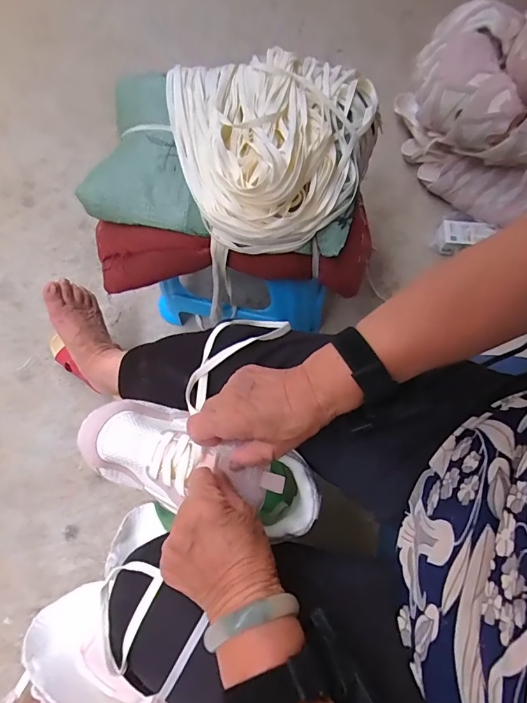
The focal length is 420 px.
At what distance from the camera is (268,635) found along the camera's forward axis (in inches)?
10.51

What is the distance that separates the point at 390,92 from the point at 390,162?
22.2cm

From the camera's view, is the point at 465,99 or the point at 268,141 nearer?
the point at 268,141

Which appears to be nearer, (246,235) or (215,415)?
(215,415)

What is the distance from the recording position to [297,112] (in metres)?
0.516

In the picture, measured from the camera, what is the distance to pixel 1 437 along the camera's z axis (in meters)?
0.749

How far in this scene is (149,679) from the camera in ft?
1.148

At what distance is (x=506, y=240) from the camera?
0.275m

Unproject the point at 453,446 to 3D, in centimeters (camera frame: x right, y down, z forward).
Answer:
(15.9, 8.0, 35.6)

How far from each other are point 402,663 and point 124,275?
0.521 meters

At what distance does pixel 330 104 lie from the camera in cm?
53.3

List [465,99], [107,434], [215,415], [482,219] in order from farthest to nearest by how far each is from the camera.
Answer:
[482,219] → [465,99] → [107,434] → [215,415]

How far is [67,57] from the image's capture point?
108.7 centimetres

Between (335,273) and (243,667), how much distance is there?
44.4cm

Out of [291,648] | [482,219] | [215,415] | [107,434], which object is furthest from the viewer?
[482,219]

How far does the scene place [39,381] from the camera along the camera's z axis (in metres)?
0.786

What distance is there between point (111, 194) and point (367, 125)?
34.3cm

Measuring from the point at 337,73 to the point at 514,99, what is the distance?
1.191ft

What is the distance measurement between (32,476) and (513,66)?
43.45 inches

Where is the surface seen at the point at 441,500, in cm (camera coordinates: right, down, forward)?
(13.3, 11.1, 31.6)

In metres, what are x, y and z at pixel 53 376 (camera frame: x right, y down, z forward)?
(-0.390, 0.047, 0.788)

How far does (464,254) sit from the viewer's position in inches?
11.35
